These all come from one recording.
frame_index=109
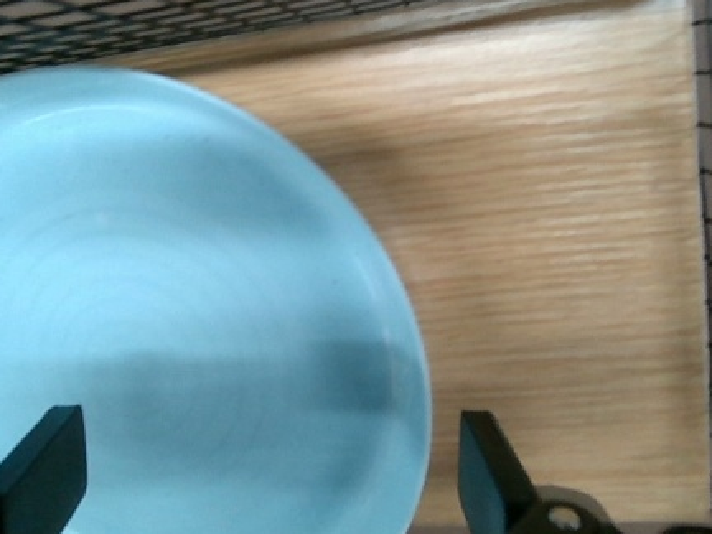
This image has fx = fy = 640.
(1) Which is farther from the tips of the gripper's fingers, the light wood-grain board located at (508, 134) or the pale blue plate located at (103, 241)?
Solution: light wood-grain board
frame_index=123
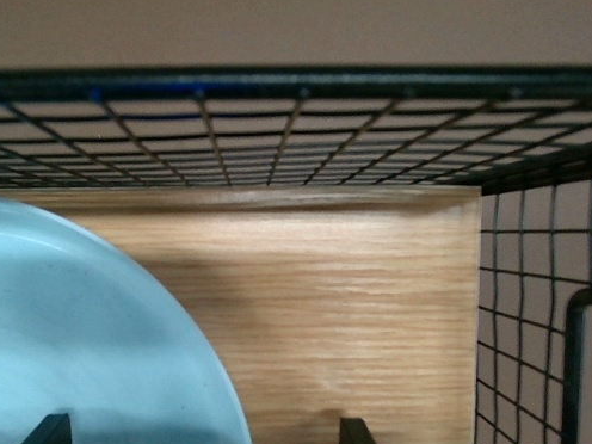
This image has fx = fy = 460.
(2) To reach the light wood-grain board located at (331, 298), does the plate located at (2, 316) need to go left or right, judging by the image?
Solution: right
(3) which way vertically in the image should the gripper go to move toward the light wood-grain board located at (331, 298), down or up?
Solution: up
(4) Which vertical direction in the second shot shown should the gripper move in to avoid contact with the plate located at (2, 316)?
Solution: down
